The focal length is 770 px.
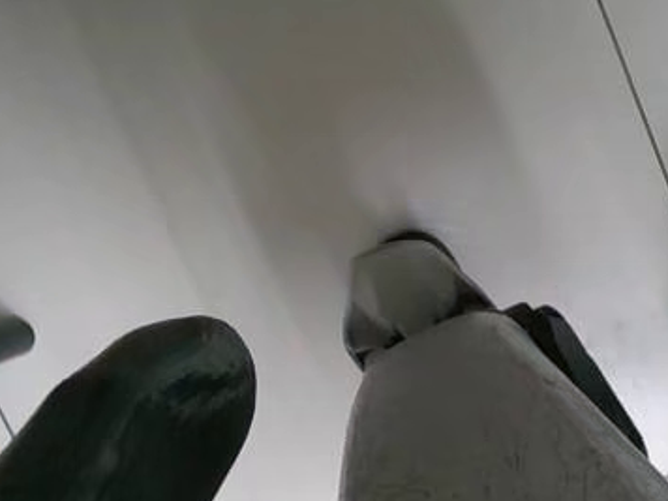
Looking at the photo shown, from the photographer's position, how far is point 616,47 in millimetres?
561

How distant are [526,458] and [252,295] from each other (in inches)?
18.99

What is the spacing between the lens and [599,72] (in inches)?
22.14

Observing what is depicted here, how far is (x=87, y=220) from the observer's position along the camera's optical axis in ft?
1.973

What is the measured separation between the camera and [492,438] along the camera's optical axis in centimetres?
13.2

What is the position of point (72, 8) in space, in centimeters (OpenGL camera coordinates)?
(-19.0, 17.7, -59.3)

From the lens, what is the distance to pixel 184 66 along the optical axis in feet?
1.927

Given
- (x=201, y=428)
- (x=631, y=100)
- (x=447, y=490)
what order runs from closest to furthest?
(x=201, y=428) → (x=447, y=490) → (x=631, y=100)

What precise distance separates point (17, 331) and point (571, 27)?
1.555 feet

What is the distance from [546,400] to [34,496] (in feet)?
0.347

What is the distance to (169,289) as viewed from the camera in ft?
1.964

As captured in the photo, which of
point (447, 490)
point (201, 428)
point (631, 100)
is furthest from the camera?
point (631, 100)

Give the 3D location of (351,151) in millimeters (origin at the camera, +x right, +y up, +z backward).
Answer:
(15, 74, -582)

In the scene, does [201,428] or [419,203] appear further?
[419,203]

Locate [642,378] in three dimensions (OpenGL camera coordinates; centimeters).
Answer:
(24.5, -10.1, -57.9)

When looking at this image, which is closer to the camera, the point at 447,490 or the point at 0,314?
the point at 447,490

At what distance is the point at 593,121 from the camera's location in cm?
56.6

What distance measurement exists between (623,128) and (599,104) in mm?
26

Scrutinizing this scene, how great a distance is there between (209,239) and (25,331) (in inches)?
6.20

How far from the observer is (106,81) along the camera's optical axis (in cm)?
59.4

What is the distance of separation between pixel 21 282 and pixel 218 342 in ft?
1.830

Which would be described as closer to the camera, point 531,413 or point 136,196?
point 531,413

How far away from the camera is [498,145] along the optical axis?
1.880ft
